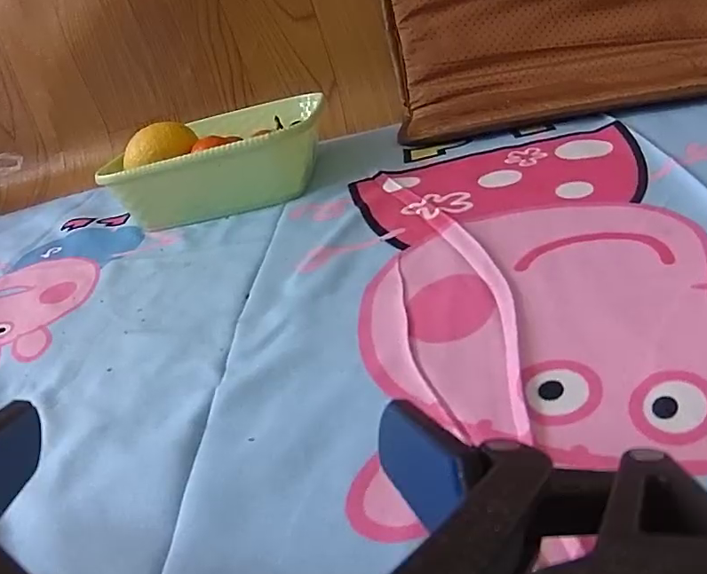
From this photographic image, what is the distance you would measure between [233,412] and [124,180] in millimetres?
201

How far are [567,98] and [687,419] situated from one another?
0.30 metres

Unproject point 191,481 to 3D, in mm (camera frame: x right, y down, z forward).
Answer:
(-47, 59, 189)

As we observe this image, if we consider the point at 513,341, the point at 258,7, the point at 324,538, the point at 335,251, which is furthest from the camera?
the point at 258,7

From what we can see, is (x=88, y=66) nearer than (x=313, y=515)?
No

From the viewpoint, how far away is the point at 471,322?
22.8cm

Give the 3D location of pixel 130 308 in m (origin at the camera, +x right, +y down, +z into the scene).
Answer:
(-0.105, 0.011, 0.298)

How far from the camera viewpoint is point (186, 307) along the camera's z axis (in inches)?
11.33

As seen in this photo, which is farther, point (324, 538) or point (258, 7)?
point (258, 7)

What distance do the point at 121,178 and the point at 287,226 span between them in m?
0.10

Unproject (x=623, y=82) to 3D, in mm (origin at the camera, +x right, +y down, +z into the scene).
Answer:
(195, -137, 421)

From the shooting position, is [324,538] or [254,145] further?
[254,145]

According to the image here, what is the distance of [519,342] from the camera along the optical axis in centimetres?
21.2

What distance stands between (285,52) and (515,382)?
1.326 feet

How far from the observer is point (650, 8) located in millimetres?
460

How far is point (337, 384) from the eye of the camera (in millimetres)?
216

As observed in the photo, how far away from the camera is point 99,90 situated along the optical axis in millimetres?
536

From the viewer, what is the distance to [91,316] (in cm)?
30.0

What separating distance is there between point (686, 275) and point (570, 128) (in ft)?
0.60

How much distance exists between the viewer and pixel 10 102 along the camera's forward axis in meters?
0.54

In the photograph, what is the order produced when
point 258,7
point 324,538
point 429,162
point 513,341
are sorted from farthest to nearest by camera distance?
point 258,7 → point 429,162 → point 513,341 → point 324,538

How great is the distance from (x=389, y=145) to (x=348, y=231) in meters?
0.14

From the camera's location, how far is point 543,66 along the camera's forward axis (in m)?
0.48
